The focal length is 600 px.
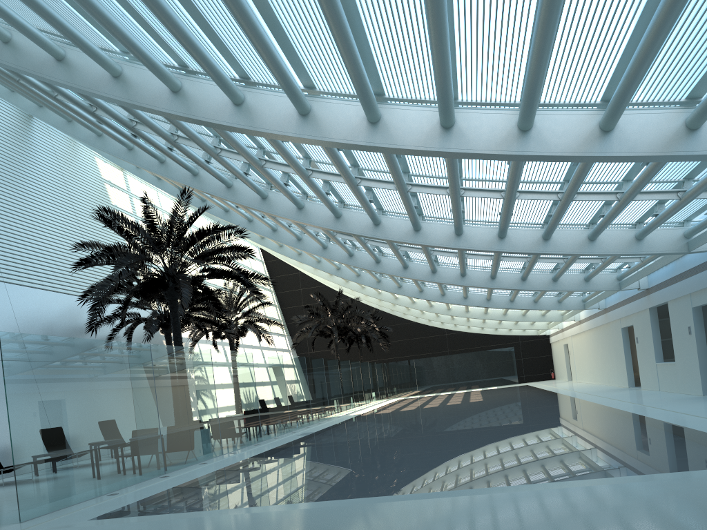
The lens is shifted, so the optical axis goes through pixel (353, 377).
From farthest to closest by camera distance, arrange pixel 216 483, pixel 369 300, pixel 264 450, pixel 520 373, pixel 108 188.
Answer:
pixel 520 373, pixel 369 300, pixel 108 188, pixel 264 450, pixel 216 483

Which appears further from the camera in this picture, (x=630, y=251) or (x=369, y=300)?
(x=369, y=300)

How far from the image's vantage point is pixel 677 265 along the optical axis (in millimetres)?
15817

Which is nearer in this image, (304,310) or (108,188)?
(108,188)

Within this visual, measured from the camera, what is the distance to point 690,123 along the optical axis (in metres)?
6.99

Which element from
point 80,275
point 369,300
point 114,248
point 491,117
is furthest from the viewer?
point 369,300

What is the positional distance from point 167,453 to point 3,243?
11.2m

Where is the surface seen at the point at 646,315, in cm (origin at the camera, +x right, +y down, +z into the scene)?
(934, -198, 1919)

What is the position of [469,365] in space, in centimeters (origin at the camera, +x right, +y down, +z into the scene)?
(826, -82, 4273)

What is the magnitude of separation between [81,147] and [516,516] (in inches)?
1039

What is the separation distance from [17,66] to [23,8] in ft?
2.93

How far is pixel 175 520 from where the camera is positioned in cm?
707

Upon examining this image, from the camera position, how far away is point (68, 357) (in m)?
9.62

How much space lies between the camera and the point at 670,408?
13213 mm

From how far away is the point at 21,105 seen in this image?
1586cm

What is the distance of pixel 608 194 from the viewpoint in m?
10.3

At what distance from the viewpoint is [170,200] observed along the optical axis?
32.9 m

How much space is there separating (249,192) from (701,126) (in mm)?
10178

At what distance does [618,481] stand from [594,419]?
7.08 metres

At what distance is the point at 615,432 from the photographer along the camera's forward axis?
10607 millimetres

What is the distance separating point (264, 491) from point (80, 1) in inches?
249

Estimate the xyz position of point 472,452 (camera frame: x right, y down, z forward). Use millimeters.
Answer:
(2024, 1282, 10231)

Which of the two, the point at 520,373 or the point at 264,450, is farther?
the point at 520,373
